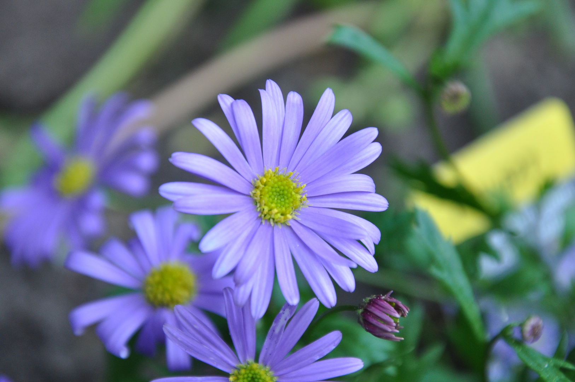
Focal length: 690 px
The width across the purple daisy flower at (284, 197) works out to 3.1 centimetres.
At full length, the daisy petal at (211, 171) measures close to 1.2 centimetres.
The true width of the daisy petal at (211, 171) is 0.3 centimetres.
